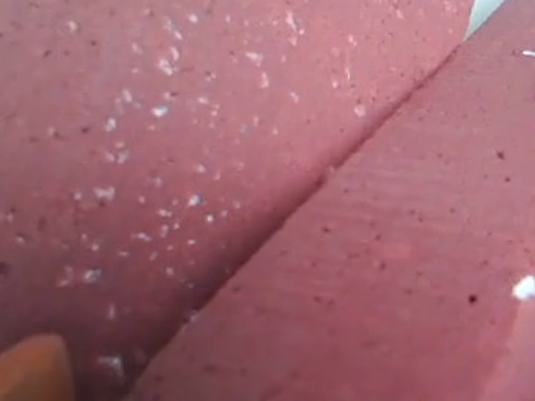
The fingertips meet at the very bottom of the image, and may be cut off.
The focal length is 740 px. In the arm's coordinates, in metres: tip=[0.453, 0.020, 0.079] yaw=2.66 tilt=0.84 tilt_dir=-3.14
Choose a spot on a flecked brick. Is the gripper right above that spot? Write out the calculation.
Flecked brick: at (174, 42)
Going straight down, the gripper lands at: (340, 392)
Gap right in the picture ≈ -0.003 m
Gap up in the picture ≈ 0.063 m
Picture right, in the arm's axes = (cos(yaw), sin(yaw)) = (cos(2.66), sin(2.66)) = (-0.886, 0.463)
Picture up, in the arm's axes = (-sin(yaw), cos(yaw)) = (-0.463, -0.886)
Move = gap right · picture right + gap up · picture up = -0.003 · (-0.886, 0.463) + 0.063 · (-0.463, -0.886) = (-0.027, -0.057) m
Goal = tip + move = (0.453, 0.020) + (-0.027, -0.057) = (0.426, -0.037) m
Length of the move = √((-0.027)² + (-0.057)²) = 0.063 m
Lined up (within 0.02 m)? 0.063 ≥ 0.02, so no
